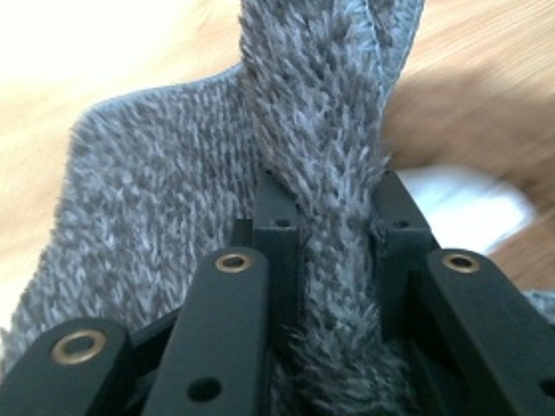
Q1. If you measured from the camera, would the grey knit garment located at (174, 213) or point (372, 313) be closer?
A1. point (372, 313)

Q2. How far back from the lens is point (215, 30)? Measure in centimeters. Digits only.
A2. 25.1

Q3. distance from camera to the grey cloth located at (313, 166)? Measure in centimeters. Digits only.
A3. 9.4

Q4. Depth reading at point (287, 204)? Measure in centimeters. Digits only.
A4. 9.3

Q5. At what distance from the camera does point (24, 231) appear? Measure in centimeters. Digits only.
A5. 19.3

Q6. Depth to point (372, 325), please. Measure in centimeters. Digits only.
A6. 8.5

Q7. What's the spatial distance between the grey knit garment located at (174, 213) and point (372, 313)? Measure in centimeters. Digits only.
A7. 9.8

